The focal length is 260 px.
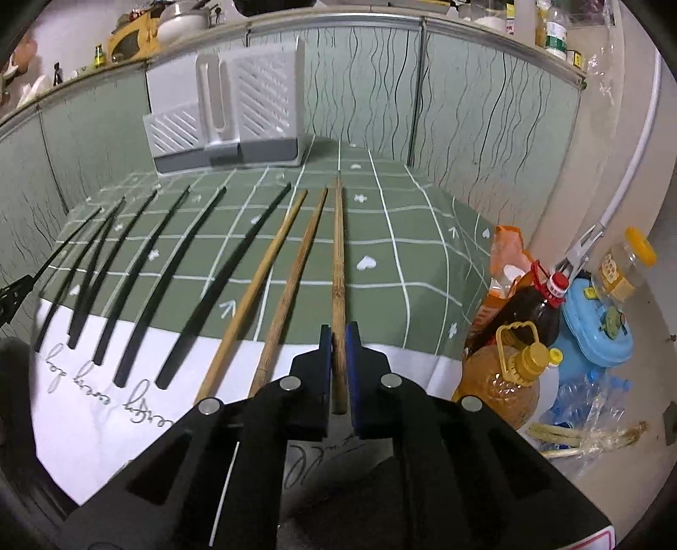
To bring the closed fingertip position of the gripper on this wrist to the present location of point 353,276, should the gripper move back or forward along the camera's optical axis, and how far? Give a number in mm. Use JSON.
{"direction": "forward", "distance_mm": 61}

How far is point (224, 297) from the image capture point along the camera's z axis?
17.2 centimetres

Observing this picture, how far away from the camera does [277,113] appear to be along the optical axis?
0.28 m

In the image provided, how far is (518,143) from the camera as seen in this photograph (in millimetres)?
475

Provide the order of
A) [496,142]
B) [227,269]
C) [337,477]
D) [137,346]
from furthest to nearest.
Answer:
1. [496,142]
2. [227,269]
3. [137,346]
4. [337,477]

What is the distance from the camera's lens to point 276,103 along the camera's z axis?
273 mm

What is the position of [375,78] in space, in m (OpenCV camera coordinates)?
(0.093, -0.457, 0.491)

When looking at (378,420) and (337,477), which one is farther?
(337,477)

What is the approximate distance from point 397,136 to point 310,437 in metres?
0.66

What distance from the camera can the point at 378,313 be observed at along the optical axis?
6.53 inches

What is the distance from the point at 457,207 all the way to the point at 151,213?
369 millimetres

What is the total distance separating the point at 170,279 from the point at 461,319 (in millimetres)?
255

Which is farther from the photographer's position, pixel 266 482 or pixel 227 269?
pixel 227 269

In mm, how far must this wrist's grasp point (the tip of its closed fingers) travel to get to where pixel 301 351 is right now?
28

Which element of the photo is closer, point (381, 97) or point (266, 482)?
point (266, 482)

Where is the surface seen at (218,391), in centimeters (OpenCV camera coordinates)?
(-6.4, 6.5, 11.9)

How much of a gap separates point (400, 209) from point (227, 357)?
0.687 ft

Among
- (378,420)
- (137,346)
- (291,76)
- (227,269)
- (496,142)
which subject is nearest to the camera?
(378,420)

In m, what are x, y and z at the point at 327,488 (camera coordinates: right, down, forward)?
(-0.004, 0.112, 0.099)

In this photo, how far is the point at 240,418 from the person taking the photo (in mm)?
69

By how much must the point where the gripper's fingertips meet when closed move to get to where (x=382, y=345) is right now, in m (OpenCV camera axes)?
(0.027, 0.008, 0.021)

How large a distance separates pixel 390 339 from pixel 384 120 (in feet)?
1.93

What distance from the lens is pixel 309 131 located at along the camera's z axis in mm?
628

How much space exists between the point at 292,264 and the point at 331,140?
0.34 m

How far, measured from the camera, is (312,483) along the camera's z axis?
0.10 meters

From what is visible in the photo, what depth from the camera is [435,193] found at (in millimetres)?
274

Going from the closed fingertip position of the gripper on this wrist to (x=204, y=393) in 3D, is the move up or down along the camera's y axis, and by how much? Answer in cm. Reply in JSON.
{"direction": "down", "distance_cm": 3.0}
